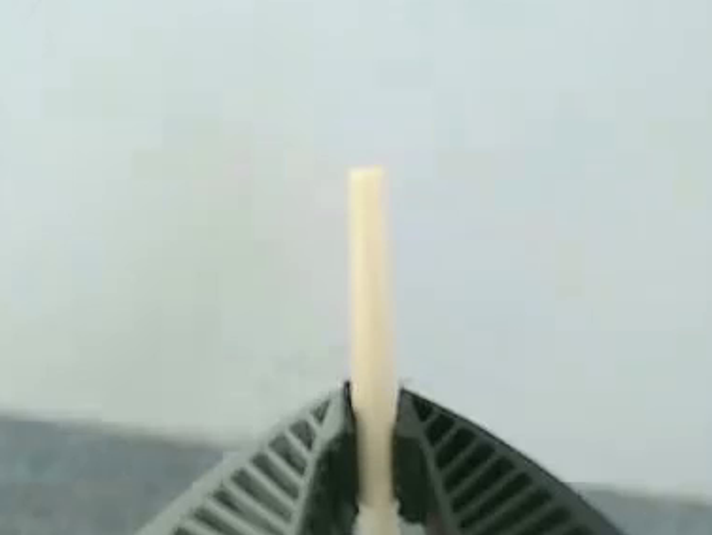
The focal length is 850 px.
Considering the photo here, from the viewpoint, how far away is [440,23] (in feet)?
1.192

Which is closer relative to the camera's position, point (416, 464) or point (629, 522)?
point (416, 464)

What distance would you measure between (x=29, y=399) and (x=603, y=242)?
1.049ft

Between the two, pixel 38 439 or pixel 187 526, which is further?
pixel 38 439

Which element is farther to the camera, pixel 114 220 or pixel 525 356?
pixel 525 356

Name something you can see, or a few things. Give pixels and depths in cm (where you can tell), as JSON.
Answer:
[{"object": "pale wall", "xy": [59, 101], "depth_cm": 36.4}, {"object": "held chopstick", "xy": [369, 292]}]

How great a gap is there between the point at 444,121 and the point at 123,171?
14.7 centimetres

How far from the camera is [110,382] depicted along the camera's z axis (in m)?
0.471

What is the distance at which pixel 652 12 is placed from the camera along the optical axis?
14.70 inches

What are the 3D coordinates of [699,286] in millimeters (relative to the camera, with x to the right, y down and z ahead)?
(209, 11, 504)

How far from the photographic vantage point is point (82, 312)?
43.8 cm

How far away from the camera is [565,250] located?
0.466m

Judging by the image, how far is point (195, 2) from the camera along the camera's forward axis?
344mm

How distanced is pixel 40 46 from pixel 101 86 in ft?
0.088

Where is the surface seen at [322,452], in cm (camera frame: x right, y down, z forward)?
(-0.4, 2.4, 11.2)

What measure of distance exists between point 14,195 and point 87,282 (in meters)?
0.057

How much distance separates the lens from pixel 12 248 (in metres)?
0.408

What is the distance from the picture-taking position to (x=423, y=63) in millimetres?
375
